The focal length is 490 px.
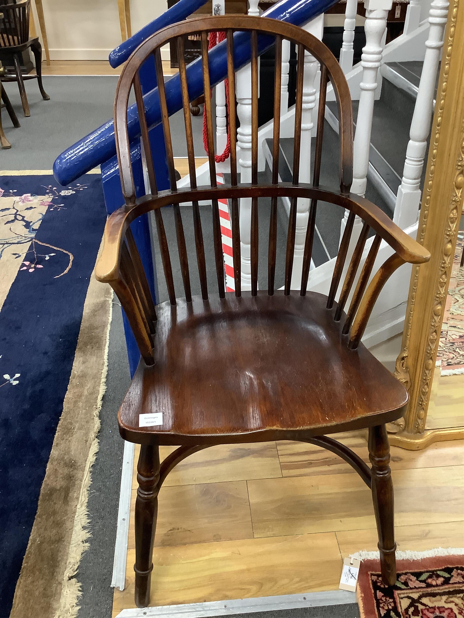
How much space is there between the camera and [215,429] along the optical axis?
0.82m

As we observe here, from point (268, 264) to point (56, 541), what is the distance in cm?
87

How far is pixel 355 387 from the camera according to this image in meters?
0.90

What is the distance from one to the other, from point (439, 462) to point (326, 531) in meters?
0.39

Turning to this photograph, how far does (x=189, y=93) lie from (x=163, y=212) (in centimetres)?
124

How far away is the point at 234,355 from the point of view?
39.0 inches

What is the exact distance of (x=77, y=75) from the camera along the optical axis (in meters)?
5.09

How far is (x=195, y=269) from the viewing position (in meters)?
2.03

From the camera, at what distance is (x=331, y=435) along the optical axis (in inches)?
56.6

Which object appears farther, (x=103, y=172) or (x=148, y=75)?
(x=148, y=75)

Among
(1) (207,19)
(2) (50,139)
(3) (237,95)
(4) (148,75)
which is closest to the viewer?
(1) (207,19)

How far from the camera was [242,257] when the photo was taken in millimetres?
1419

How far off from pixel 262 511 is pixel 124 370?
70 centimetres

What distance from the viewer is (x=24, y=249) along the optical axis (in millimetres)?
2346

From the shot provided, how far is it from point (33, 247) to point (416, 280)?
184 centimetres

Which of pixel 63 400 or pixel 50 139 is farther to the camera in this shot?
pixel 50 139

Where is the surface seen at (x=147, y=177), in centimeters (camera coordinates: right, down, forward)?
(-22, -33, 124)

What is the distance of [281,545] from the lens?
115 centimetres

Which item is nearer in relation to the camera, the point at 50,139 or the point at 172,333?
the point at 172,333

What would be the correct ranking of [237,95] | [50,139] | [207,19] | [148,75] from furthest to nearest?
[50,139] > [148,75] > [237,95] > [207,19]

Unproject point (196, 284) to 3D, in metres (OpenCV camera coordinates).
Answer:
(-0.13, -0.09, 1.87)

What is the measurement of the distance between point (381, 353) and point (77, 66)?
531 centimetres

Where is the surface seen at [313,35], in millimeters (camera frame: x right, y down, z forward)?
(174, -584, 1041)
